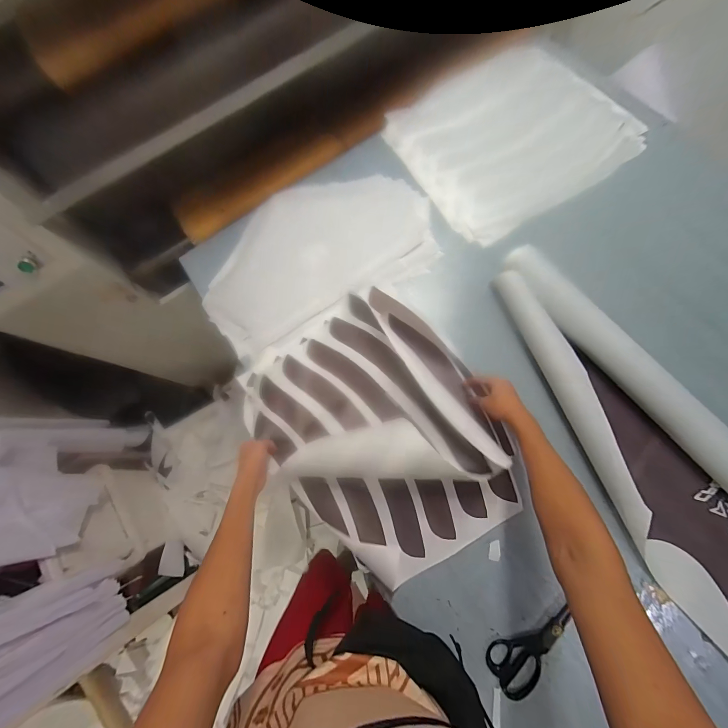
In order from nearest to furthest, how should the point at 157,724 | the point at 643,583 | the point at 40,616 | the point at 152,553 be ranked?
the point at 157,724 < the point at 643,583 < the point at 40,616 < the point at 152,553

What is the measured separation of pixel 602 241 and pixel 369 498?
44.11 inches

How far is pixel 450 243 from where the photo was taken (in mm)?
763

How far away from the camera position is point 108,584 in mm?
860

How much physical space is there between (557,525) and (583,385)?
0.334m

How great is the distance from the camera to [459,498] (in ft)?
1.971

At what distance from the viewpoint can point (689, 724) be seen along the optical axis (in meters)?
0.195

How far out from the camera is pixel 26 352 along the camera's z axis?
102.9 centimetres

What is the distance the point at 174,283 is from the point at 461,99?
0.961m

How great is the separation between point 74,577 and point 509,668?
3.419ft

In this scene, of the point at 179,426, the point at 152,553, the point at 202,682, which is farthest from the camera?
the point at 179,426

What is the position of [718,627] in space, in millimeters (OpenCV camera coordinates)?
(606, 451, 524)

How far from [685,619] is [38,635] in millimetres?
1314

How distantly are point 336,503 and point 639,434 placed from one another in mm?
597

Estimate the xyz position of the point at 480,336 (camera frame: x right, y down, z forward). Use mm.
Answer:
(257, -60, 677)

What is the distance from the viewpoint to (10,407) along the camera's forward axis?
1.014 m

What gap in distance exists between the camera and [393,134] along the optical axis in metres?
0.838

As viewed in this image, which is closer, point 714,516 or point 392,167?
point 714,516

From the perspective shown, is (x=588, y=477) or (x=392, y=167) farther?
(x=392, y=167)

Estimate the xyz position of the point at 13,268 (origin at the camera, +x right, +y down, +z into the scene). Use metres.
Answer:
(-0.684, -0.186, 0.599)

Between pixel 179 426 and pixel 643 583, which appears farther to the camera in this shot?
pixel 179 426

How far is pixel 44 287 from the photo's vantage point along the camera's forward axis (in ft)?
2.167

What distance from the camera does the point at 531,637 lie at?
0.547m
